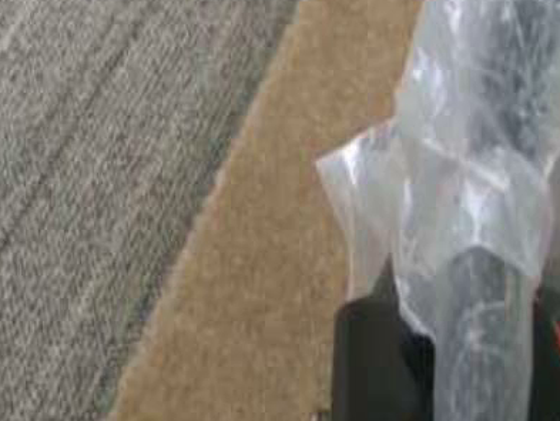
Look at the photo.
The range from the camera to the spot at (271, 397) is 41 centimeters.
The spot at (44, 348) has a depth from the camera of 42 centimeters.
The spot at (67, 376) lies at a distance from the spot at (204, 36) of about 22 centimeters.
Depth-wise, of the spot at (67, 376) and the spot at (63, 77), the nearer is the spot at (67, 376).
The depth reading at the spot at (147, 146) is 49 centimeters.
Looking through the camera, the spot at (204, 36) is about 54 centimeters away.
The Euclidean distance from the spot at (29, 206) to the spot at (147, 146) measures 8 centimeters.
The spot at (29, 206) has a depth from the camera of 46 centimeters.
